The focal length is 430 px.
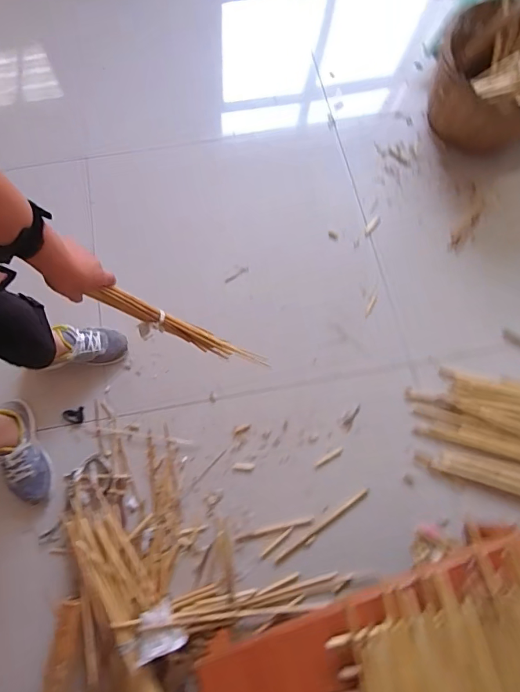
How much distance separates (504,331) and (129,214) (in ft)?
3.63

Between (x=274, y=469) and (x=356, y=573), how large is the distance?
0.905ft

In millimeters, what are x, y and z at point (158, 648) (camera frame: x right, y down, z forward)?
(-209, 597, 914)

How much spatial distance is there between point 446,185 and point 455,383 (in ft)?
2.01

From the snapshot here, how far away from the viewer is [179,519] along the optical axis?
1.04m

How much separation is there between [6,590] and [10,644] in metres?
0.11

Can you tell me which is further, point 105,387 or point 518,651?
point 105,387

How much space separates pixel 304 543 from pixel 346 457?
217 millimetres

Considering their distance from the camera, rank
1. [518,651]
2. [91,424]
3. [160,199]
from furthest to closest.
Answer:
[160,199] > [91,424] > [518,651]

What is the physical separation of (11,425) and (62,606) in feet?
1.33

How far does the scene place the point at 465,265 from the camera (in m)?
1.28

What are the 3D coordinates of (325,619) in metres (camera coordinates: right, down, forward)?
(0.108, 0.471, 0.819)

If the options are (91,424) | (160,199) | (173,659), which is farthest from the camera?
(160,199)

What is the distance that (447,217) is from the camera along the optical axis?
1.32 meters

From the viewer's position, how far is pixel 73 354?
40.02 inches

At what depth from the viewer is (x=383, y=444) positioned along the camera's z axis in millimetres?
1116

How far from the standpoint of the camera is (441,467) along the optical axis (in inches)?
43.58

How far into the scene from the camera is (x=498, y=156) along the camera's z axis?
4.401 feet

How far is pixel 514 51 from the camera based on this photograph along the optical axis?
124.7 centimetres

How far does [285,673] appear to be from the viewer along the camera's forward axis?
78.1 cm

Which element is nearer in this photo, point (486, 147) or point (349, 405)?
point (349, 405)

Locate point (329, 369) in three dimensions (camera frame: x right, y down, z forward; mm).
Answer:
(176, 55, 1168)

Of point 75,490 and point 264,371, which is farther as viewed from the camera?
point 264,371
